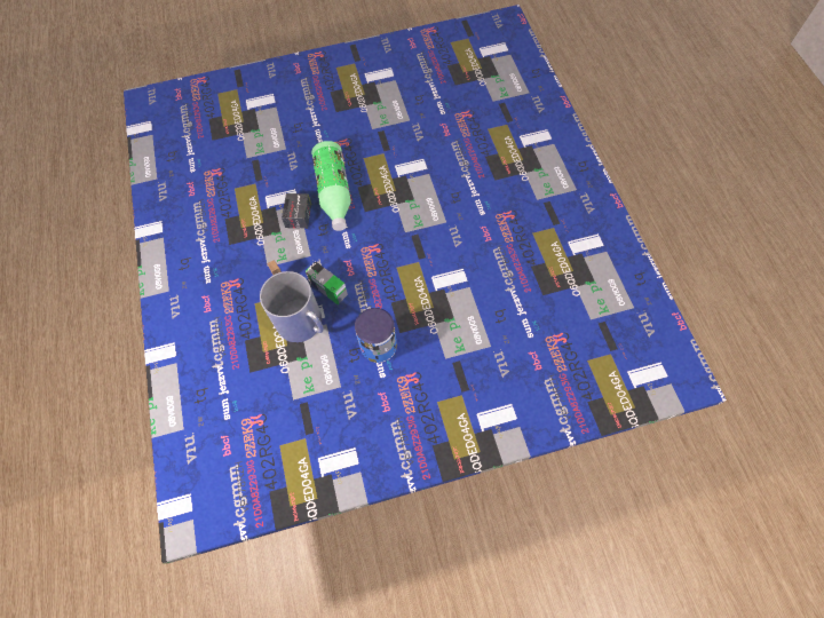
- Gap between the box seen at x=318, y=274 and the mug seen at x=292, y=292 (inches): 1.2
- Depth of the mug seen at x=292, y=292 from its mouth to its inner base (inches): 4.6
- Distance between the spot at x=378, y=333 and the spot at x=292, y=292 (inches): 9.1
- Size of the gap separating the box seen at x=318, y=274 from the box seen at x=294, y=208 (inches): 4.8
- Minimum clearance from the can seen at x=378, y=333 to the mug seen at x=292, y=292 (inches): 2.7
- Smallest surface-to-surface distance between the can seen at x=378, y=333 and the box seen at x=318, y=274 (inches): 3.6
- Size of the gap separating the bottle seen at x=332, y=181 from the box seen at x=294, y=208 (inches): 0.8
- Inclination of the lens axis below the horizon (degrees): 65
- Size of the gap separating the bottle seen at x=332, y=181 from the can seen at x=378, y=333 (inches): 9.6
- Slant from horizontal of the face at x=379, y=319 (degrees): 0
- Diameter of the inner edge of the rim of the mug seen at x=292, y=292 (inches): 3.6
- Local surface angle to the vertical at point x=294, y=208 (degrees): 90
